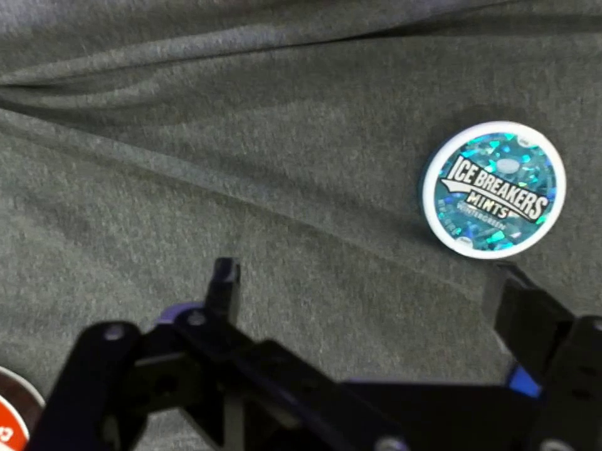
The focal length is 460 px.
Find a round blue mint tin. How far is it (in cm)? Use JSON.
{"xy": [494, 179], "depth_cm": 26.9}
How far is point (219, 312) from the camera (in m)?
0.124
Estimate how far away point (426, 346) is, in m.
0.314
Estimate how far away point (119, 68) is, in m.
0.271
